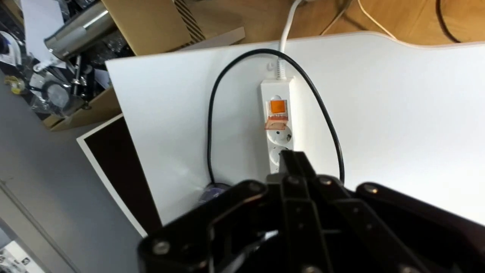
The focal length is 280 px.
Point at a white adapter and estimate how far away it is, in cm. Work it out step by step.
Pixel: (280, 103)
Opposite edges: (265, 126), (299, 122)
Apparent size = √((299 − 265)² + (126 − 122)²) = 34 px
Actual size ≈ 5.6 cm
Distance from the camera = focal length × actual size / apparent size = 280 × 5.6 / 34 = 46.1 cm
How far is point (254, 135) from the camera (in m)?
0.511
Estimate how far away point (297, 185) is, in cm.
12.4
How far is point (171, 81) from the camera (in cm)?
51.8
